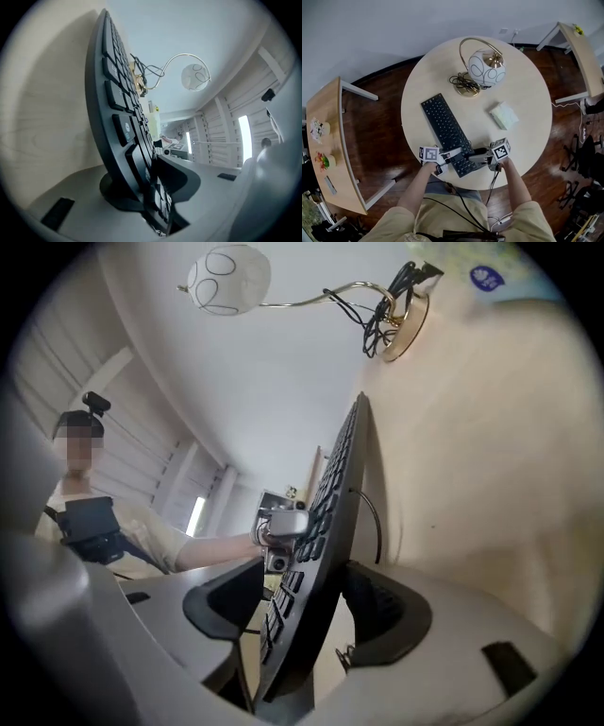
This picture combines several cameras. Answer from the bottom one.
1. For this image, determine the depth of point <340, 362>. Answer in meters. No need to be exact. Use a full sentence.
Point <340, 362> lies at roughly 0.77 m from the camera.
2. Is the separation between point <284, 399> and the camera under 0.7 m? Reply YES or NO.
NO
